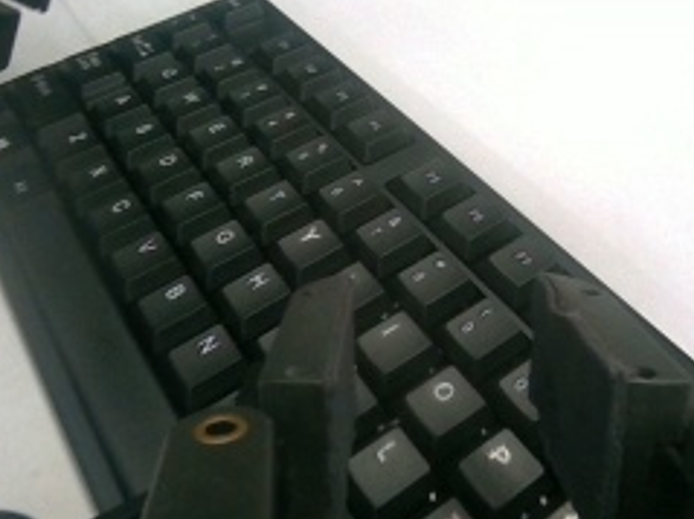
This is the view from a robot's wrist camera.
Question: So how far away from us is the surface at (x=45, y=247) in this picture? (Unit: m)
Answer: approx. 0.179 m

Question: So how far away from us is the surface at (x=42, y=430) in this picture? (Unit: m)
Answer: approx. 0.163 m

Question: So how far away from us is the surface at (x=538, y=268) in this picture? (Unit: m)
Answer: approx. 0.157 m

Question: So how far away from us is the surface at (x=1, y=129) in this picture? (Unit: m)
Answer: approx. 0.213 m

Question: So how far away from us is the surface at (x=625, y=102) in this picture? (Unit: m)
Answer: approx. 0.234 m

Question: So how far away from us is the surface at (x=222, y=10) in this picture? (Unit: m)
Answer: approx. 0.251 m

